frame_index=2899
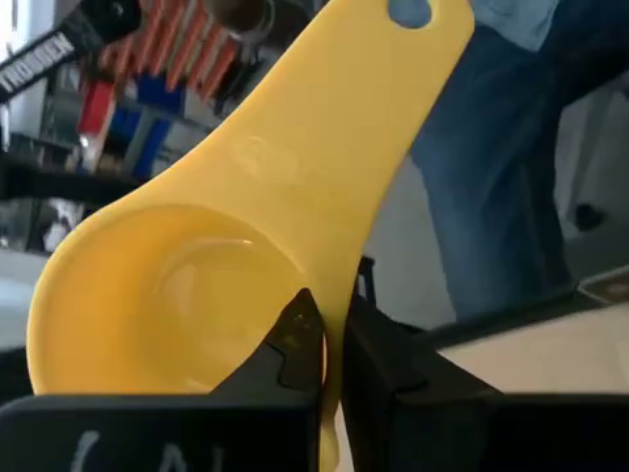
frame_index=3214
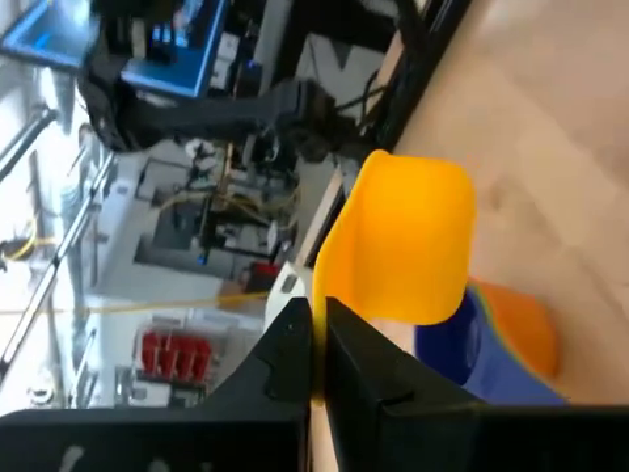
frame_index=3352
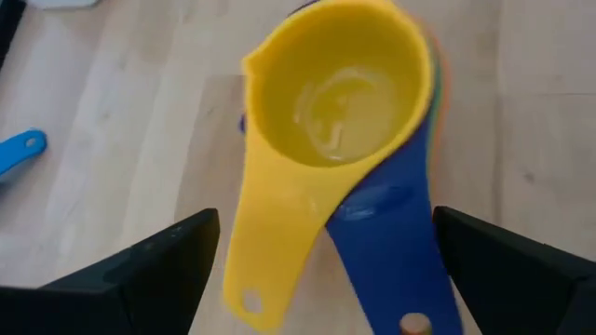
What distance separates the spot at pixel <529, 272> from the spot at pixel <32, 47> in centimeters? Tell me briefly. Roughly 46.6 centimeters in a straight line.
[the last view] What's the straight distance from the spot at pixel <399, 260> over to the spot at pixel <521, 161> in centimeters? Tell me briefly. Close to 9.2 centimeters.
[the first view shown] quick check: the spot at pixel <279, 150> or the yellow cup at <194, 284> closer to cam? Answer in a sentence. Pretty sure it's the spot at pixel <279, 150>.
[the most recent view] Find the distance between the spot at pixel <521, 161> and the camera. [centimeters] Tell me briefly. 14.3 centimeters.
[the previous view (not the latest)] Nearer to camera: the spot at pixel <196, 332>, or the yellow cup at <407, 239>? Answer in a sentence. The yellow cup at <407, 239> is closer.
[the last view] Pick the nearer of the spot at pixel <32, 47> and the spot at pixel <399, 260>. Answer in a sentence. The spot at pixel <399, 260> is closest.
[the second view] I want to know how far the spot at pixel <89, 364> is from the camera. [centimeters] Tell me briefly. 459.6 centimeters.
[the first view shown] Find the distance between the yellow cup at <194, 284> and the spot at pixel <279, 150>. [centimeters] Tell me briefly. About 4.8 centimeters apart.
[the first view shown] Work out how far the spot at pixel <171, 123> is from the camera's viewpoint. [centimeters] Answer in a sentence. Its depth is about 351.0 centimeters.
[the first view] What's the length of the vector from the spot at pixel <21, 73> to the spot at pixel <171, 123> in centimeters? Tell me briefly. approx 342.1 centimeters
